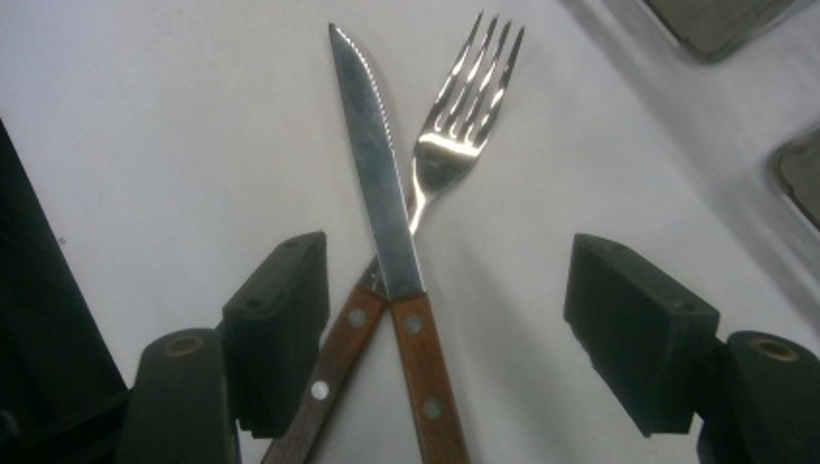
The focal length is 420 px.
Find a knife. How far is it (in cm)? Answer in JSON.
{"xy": [439, 434], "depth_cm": 13.5}
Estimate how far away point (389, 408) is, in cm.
14.7
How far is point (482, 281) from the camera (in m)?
0.151
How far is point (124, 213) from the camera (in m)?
0.167
